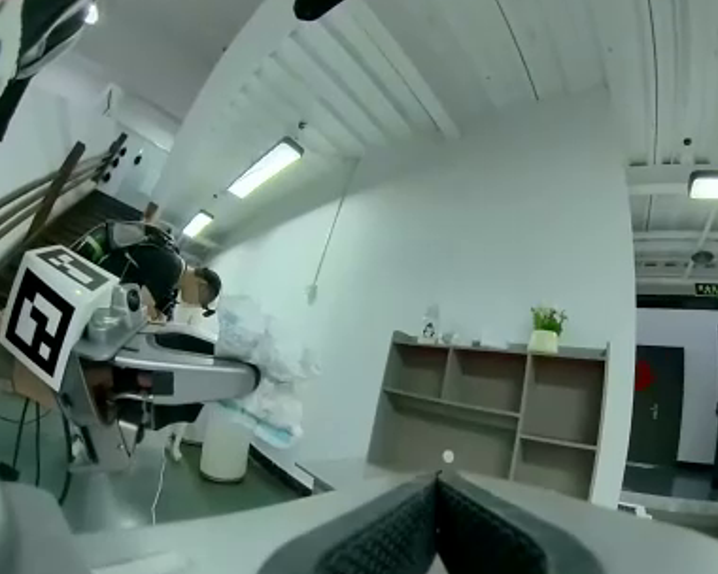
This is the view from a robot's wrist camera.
Find which of the spot at pixel (448, 320) and the spot at pixel (220, 127) lies farther from the camera. Reply in plain English. The spot at pixel (220, 127) lies farther out.
Can you tell how far the spot at pixel (320, 340) is from the camera? Reply in plain English. It's 1.86 metres away.
Distance between the spot at pixel (320, 340) and the spot at pixel (611, 240) please
Reply in plain English. roughly 1.68 metres
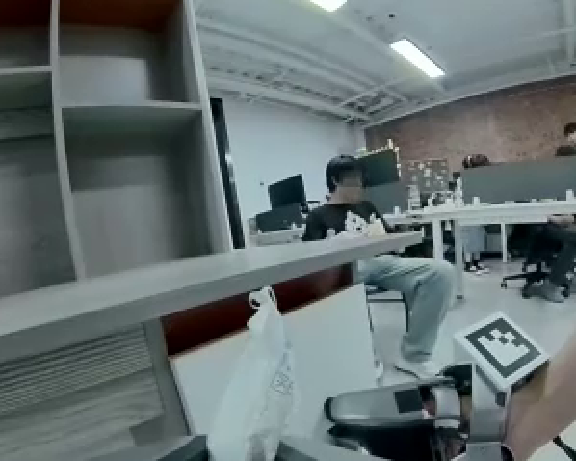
Find which of the spot at pixel (262, 388) and the spot at pixel (326, 60) lies farther from the camera. Reply in plain English. The spot at pixel (326, 60) lies farther out.
Can you tell how far the spot at pixel (197, 97) is from the camera? Reply in plain English. It's 0.53 metres away.
Distance between the spot at pixel (183, 126) and the spot at pixel (353, 101) please
Reply in plain English. roughly 4.57 metres
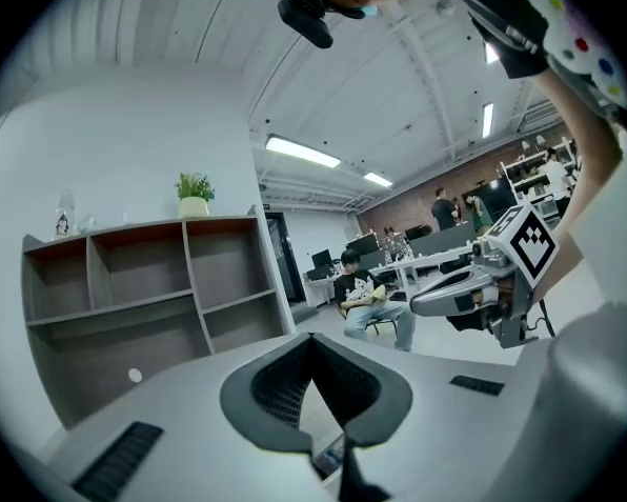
Find which of the spot at pixel (377, 197) and the spot at pixel (408, 140) lies farther from the camera. Reply in plain English. The spot at pixel (377, 197) lies farther out.
Can you tell how far the spot at pixel (303, 287) is from the camera? Reply in plain English. It's 3.69 metres away.
Distance between the spot at pixel (408, 184) and the spot at pixel (303, 287) please
Reply in plain English. roughly 4.40 metres
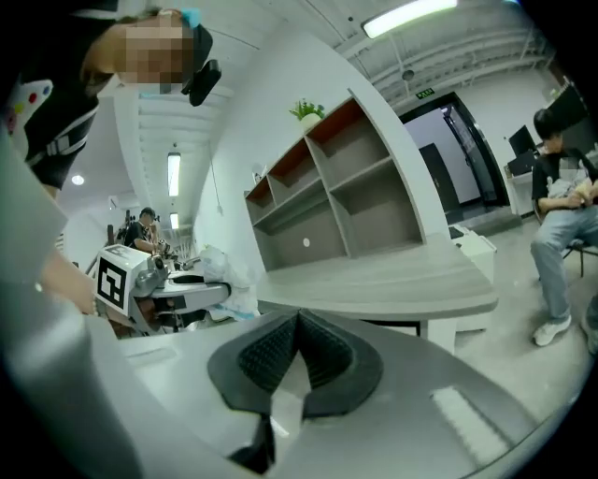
Find which of the spot at pixel (291, 130) and the spot at pixel (248, 291) lies farther from the camera. Reply in plain English. The spot at pixel (291, 130) lies farther out.
Can you tell how far the spot at pixel (324, 212) is from the camera? Reply in plain English. It's 0.68 metres away.
Distance between the spot at pixel (226, 143) and the spot at pixel (344, 280) please
Reply in plain English. roughly 1.82 metres
